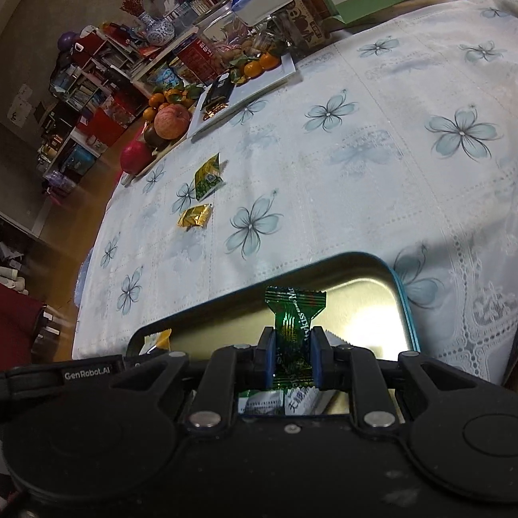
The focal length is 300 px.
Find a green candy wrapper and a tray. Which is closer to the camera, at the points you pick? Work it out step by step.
Green candy wrapper: at (295, 308), depth: about 14.7 cm
Tray: at (252, 92), depth: about 45.5 cm
Comparison: 14.7 < 45.5
Answer: green candy wrapper
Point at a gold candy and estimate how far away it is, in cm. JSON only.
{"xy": [195, 216], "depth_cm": 37.7}
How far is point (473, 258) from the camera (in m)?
0.21
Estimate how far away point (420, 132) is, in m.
0.27
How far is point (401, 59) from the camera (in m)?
0.34
